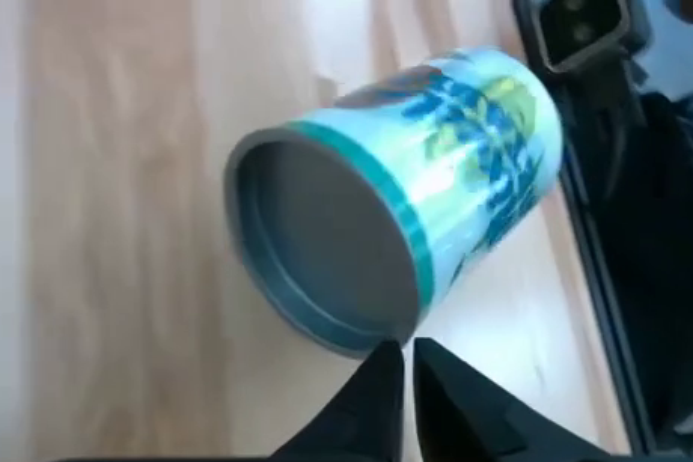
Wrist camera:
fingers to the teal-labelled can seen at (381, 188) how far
3.9 cm
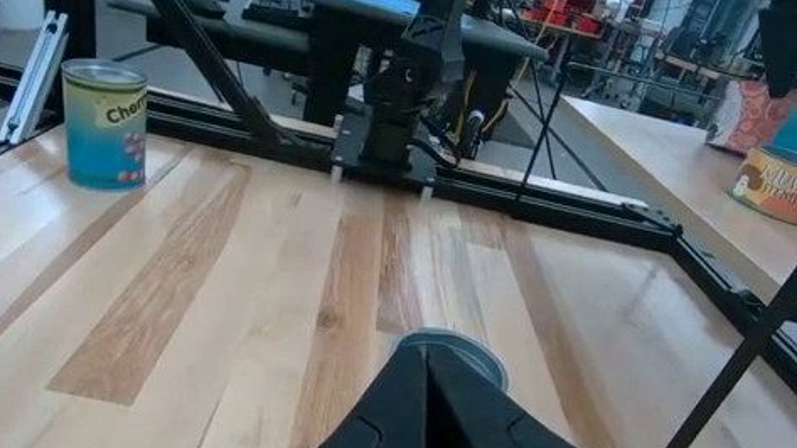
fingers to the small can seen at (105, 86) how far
43.9 cm
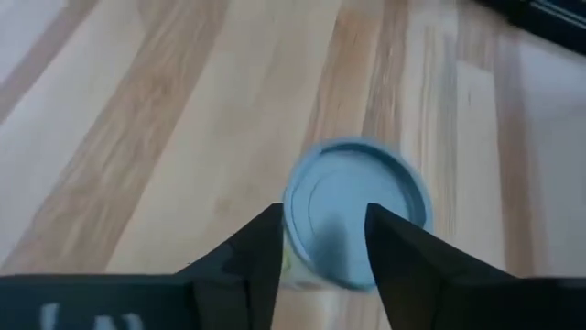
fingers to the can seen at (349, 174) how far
2.5 cm
